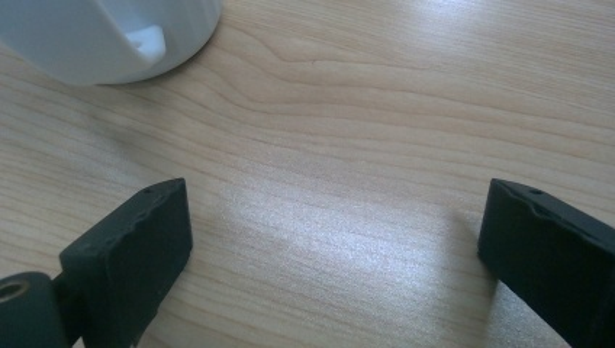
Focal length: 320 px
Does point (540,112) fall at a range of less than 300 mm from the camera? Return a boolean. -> True
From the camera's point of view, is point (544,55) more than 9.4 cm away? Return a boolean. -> True
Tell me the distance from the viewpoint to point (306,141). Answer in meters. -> Around 0.118 m
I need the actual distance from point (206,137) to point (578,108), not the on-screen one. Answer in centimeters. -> Around 14.7 cm
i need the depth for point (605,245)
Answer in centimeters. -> Around 5.7 cm
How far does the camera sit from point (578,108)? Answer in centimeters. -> Around 12.5 cm
